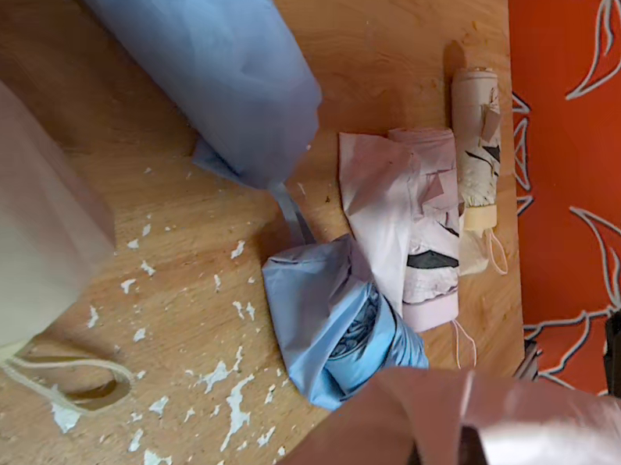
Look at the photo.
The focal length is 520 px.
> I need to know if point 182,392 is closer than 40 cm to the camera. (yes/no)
Yes.
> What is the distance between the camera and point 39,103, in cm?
23.5 cm.
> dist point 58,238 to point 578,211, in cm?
Straight line: 74.2 cm.
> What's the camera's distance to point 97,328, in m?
About 0.261 m from the camera.
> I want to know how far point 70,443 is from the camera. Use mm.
Point 70,443 sits about 257 mm away.
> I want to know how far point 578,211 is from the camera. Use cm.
It's about 74.9 cm away.
